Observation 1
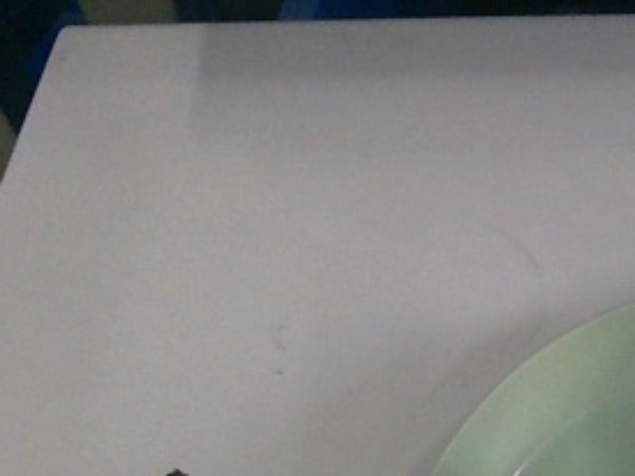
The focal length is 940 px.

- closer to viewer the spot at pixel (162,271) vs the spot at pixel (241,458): The spot at pixel (241,458)
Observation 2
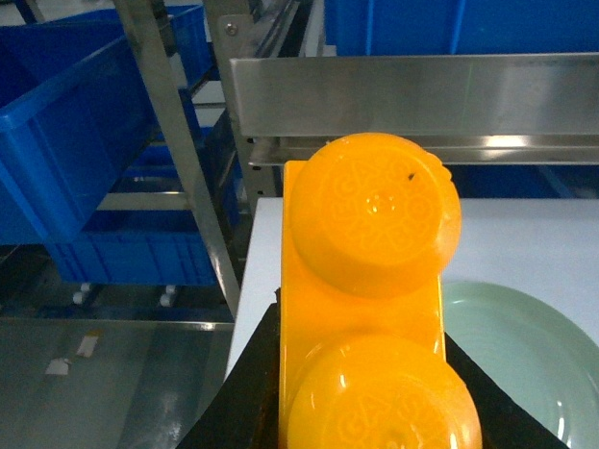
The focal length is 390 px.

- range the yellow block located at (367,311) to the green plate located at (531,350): 32.1 centimetres
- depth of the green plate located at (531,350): 31.9 centimetres
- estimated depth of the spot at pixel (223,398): 6.8 centimetres
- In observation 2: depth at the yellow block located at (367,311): 7.0 centimetres
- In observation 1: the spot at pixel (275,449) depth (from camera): 23.8 centimetres
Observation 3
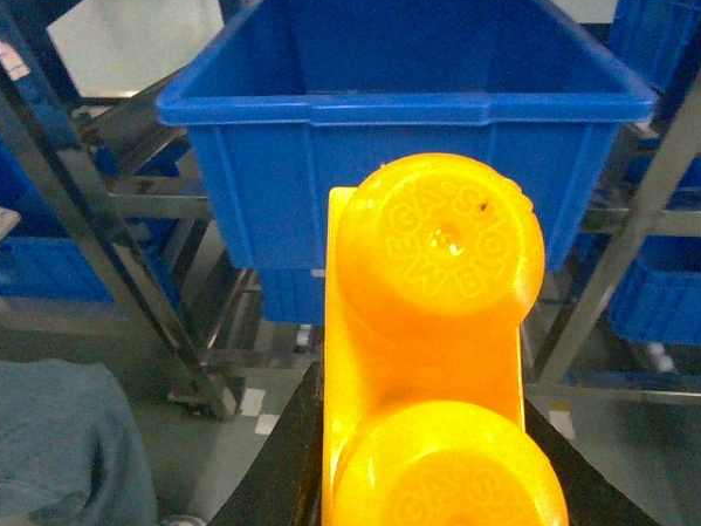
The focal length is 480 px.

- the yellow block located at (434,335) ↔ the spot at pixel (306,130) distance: 30.9 centimetres
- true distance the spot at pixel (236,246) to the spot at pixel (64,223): 37.5 centimetres
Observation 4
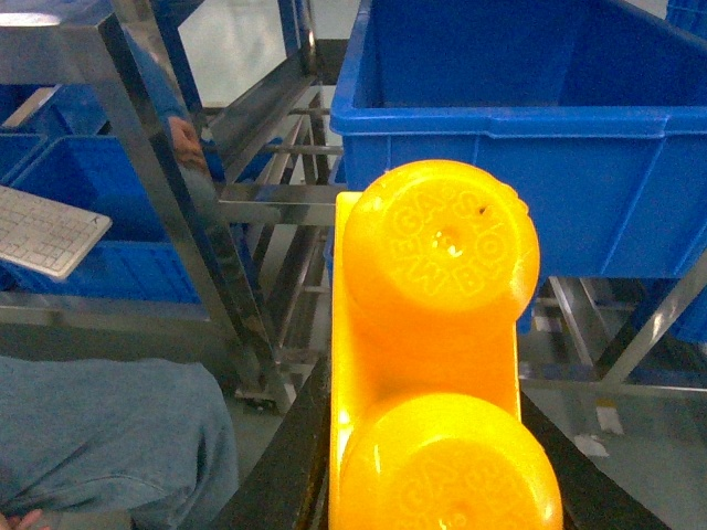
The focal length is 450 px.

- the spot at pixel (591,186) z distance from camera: 36.1 centimetres
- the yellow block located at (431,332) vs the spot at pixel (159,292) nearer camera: The yellow block located at (431,332)
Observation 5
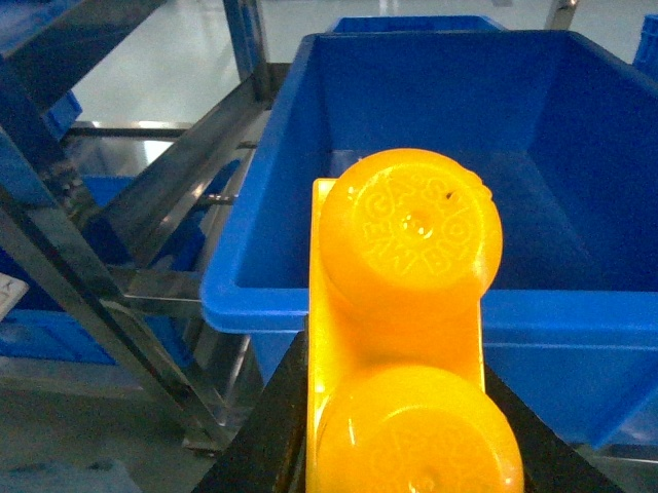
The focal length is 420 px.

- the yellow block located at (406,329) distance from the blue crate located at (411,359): 0.6 centimetres
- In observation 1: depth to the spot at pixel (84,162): 32.1 centimetres
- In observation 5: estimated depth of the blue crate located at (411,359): 6.9 centimetres
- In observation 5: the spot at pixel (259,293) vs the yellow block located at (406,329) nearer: The yellow block located at (406,329)
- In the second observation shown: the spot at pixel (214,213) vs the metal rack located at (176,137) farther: The spot at pixel (214,213)
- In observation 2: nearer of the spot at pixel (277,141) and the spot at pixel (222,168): The spot at pixel (277,141)
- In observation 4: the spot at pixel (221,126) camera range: 66.9 centimetres
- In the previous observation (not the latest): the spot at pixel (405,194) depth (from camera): 6.2 centimetres
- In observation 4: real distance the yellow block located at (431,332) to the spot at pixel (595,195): 36.1 centimetres
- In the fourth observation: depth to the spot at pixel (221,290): 75.4 centimetres
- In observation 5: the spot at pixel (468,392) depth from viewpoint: 6.1 centimetres
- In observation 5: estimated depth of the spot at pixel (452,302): 6.1 centimetres
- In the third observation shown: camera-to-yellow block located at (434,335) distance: 6.3 centimetres
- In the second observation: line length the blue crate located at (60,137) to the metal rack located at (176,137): 12.9 centimetres
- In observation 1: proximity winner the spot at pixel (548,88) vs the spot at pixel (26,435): The spot at pixel (26,435)
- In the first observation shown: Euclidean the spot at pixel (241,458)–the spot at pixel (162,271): 6.9 centimetres
